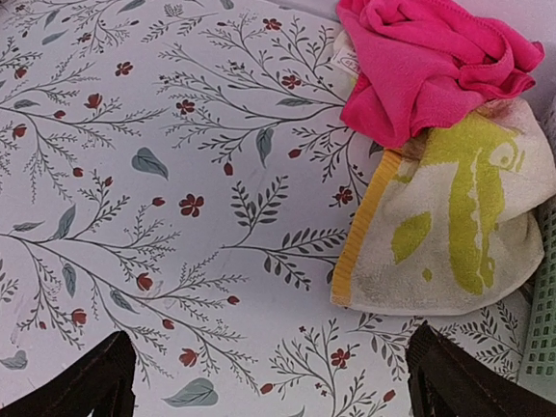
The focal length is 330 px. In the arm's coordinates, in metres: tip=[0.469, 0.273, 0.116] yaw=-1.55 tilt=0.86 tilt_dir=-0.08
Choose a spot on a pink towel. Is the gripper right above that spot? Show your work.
Pink towel: pixel (434, 60)
Where the gripper would land: (252, 335)
Offset right in the picture ≈ 0.128 m
Offset up in the picture ≈ 0.173 m
Picture right, in the arm's axes = (cos(yaw), sin(yaw)) = (cos(-1.55), sin(-1.55)) = (0.021, -1.000)
Picture up, in the arm's axes = (-sin(yaw), cos(yaw)) = (1.000, 0.021)
Move = offset right * picture right + offset up * picture up = 0.128 * (0.021, -1.000) + 0.173 * (1.000, 0.021) = (0.176, -0.124) m
Target = tip + move = (0.469, 0.273) + (0.176, -0.124) = (0.645, 0.149) m
Distance to move = sqrt(0.176^2 + (-0.124)^2) = 0.215 m
Lined up (within 0.02 m)? 0.215 >= 0.02, so no
